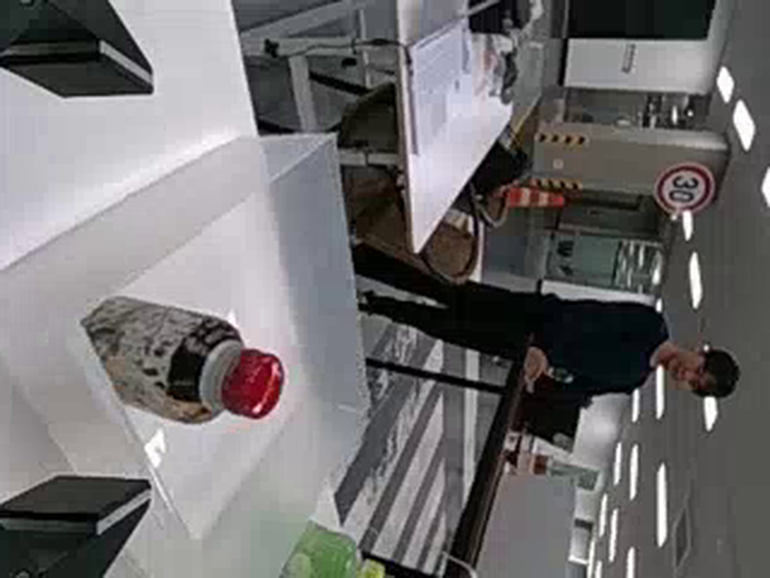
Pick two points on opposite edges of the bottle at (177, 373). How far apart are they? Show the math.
Physical size ≈ 6.2 cm
Edges: (166, 418), (192, 313)
Size in the image = √((192 − 166)² + (418 − 313)²) = 108 px
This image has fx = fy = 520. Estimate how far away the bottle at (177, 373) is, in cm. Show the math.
Depth = focal length × physical size ÷ size in the image = 520 × 6.2 ÷ 108 = 29.9 cm
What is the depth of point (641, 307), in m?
2.262
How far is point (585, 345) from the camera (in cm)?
219.9
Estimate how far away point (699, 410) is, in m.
6.413
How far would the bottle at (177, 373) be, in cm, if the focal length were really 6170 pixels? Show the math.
Depth = focal length × physical size ÷ size in the image = 6170 × 6.2 ÷ 108 = 354.2 cm
